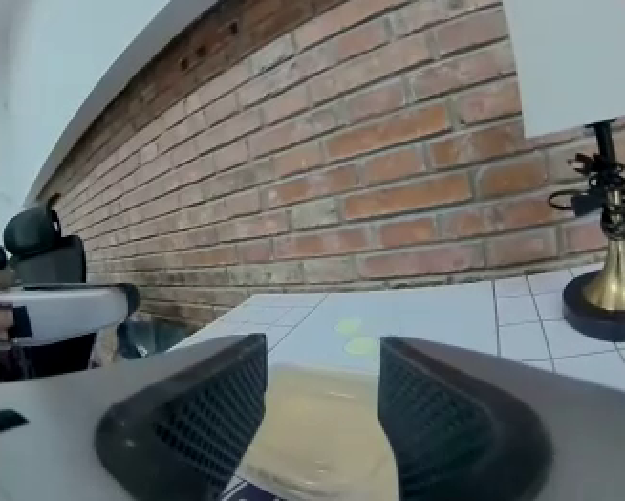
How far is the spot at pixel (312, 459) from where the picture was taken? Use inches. 9.3
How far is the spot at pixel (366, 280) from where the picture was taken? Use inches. 22.2
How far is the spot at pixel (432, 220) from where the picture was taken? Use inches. 18.3
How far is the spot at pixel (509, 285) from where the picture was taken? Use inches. 15.2
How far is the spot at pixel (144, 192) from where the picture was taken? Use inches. 34.7
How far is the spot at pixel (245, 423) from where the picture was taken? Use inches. 4.0
